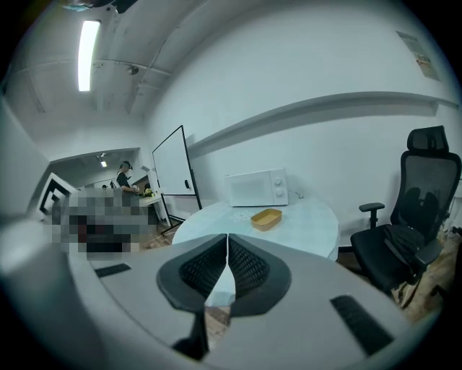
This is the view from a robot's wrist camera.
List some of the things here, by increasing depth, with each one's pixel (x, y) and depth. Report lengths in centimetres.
yellow rectangular container: [266, 220], 57.7 cm
white microwave oven: [268, 187], 70.3 cm
whiteboard: [172, 165], 146.9 cm

